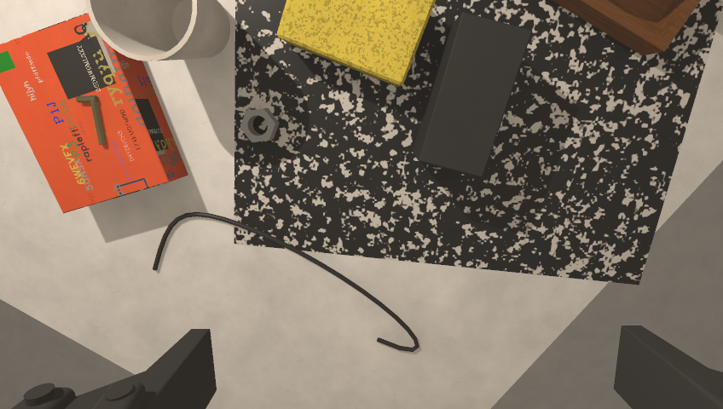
distance from camera to the sponge at 359,33 (metres) = 0.272
the surface at 42,220/the cup at 161,27 closer to camera = cup at 161,27
the hex key at 95,114 distance to camera (metres) = 0.293
larger camera distance the nut at 250,129 or the box at 470,93 = nut
camera depth of the surface at 465,284 (metres) = 0.355
range to the surface at 371,293 (metres) = 0.362
the surface at 336,16 vs the surface at 382,273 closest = surface at 336,16
3D distance between the hex key at 95,114 and the cup at 161,27 (metres) = 0.083
